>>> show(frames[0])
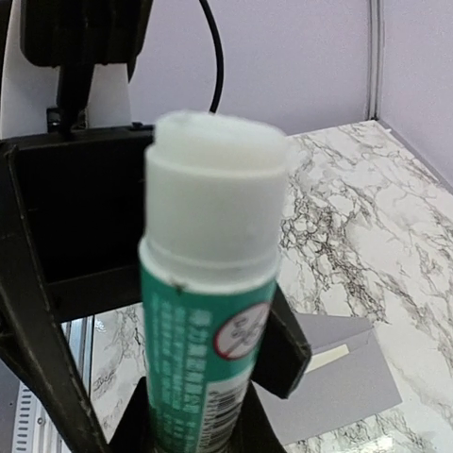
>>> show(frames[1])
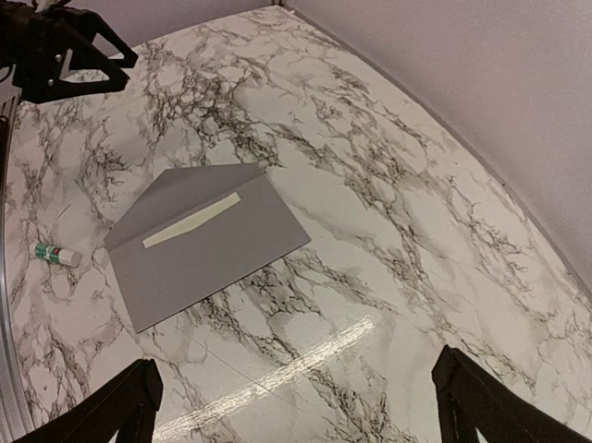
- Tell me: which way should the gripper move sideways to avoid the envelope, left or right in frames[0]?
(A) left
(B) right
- A
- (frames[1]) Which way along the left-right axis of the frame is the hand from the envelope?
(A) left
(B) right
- B
